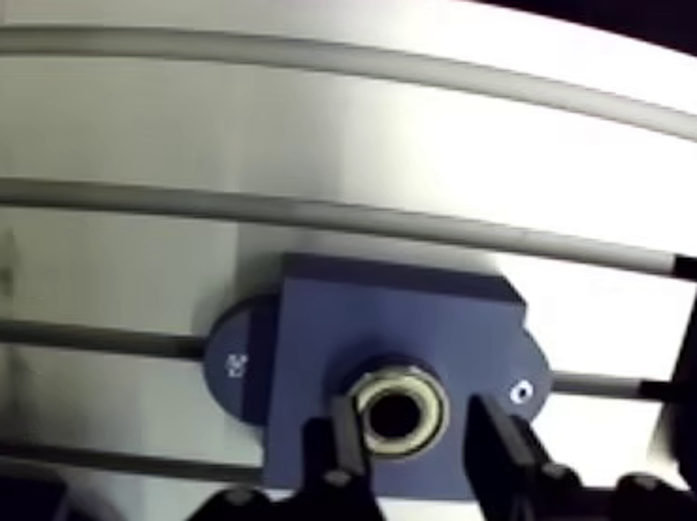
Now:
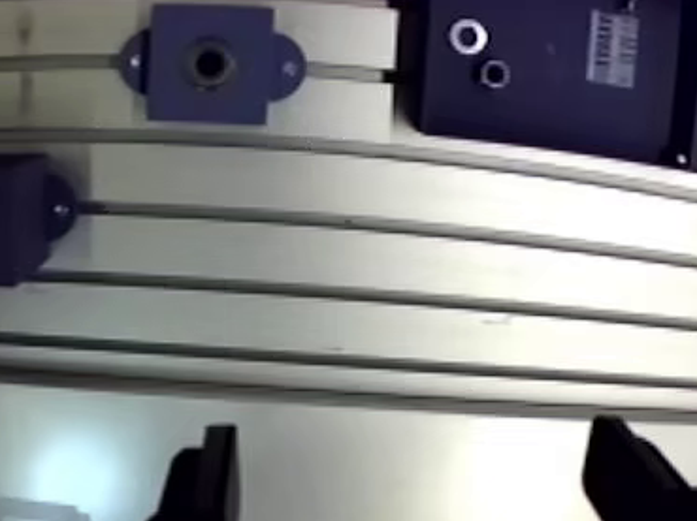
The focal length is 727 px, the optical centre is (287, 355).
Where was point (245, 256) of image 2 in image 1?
out of view
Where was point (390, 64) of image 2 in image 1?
[667, 374]
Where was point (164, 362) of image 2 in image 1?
out of view
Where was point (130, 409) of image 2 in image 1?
out of view
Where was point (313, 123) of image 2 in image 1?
hidden
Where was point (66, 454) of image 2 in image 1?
out of view
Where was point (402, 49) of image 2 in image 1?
[686, 349]
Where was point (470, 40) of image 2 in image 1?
out of view
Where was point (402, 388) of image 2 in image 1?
out of view
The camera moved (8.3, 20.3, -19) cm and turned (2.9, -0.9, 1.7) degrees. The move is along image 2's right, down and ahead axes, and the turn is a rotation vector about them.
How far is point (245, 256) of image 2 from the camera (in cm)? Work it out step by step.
In image 1: out of view, so can't triangulate
Estimated depth: about 48.6 cm
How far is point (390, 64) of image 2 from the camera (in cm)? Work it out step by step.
In image 1: (667, 374)
Lens distortion: too large to triangulate
Estimated depth: about 43.5 cm
